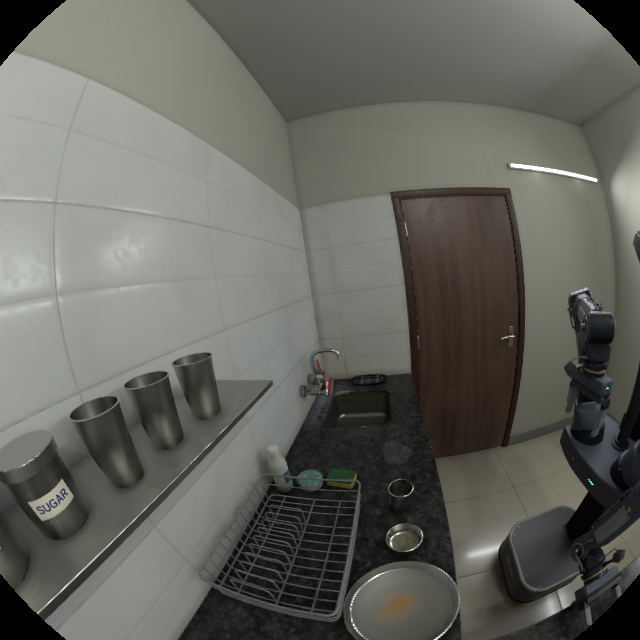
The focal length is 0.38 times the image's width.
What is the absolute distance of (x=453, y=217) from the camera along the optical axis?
4.388 ft

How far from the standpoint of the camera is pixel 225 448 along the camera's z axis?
57.5 cm

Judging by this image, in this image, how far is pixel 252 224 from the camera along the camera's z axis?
34.58 inches

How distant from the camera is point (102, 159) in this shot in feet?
0.845

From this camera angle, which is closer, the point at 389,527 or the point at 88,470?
the point at 88,470

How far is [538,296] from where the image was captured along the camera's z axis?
4.172 feet

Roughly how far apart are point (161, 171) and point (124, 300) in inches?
12.64

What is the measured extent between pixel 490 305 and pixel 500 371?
1.660 ft

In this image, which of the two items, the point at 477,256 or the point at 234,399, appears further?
the point at 477,256

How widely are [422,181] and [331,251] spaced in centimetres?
78.2

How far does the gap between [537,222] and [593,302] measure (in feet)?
4.575

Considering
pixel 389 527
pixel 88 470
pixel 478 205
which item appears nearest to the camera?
pixel 88 470

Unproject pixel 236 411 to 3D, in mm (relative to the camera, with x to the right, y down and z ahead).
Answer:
(-140, 153, 377)

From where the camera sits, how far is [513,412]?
4.715ft

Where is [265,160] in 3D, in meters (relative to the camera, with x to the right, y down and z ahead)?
(-0.276, -0.808, 1.045)

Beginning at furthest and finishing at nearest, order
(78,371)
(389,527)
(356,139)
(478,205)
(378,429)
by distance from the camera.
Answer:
(356,139)
(478,205)
(378,429)
(389,527)
(78,371)

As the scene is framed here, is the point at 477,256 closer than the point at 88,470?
No

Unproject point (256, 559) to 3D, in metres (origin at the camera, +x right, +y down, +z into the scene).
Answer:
(-0.175, 0.661, 0.433)

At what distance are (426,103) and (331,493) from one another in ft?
7.684

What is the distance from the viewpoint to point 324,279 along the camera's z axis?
62.65 inches

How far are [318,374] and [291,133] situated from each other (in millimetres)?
1720

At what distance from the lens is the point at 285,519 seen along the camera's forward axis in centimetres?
59.0

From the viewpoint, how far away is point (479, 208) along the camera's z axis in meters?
1.279
